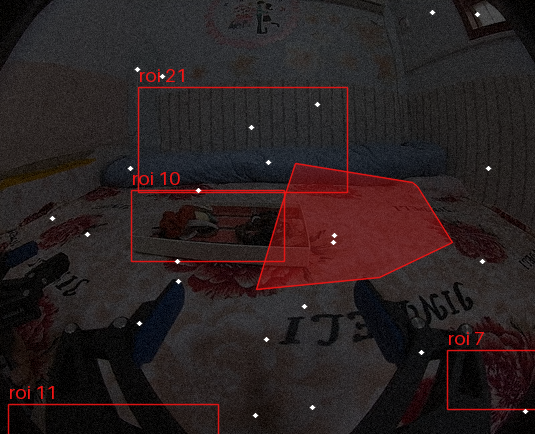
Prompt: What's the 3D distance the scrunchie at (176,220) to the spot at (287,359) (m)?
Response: 0.308 metres

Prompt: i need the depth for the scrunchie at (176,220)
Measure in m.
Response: 0.363 metres

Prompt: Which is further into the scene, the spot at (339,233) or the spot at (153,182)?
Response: the spot at (153,182)

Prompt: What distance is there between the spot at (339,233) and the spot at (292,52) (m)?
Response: 1.313 metres

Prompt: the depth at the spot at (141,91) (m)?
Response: 1.127 metres

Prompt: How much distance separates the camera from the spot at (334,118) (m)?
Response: 1.199 metres

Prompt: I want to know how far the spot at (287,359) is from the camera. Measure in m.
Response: 0.158 metres

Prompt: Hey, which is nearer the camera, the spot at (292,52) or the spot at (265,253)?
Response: the spot at (265,253)

